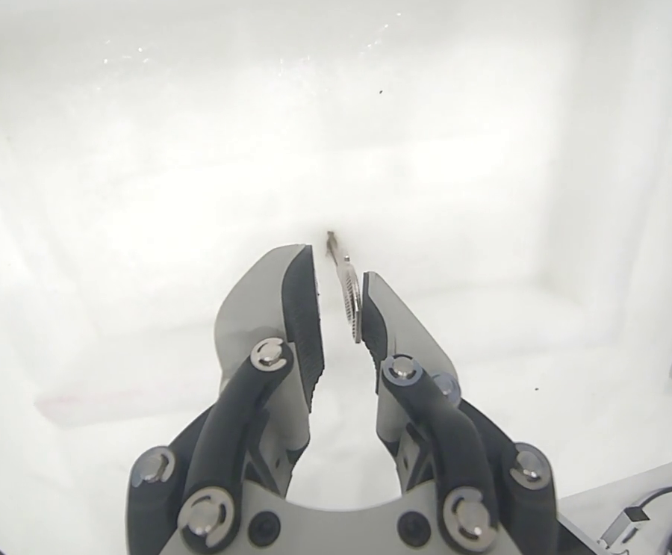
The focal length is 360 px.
The range from the camera to the white foam tray at [241, 113] is 5.3 inches.
The spot at [20, 497] appears at a camera distance of 8.5 inches.
The spot at [501, 234] sits 6.6 inches from the camera.
The spot at [122, 412] lies at roughly 7.7 inches from the camera.
The distance of the white foam tray at [241, 113] from the spot at [520, 85] is about 4.4 inches.
When the spot at [67, 490] and the spot at [567, 55] are compared by camera distance, the farther is the spot at [67, 490].
A string stretched from the spot at [67, 490] to the spot at [501, 234] would measure 11.7 inches.
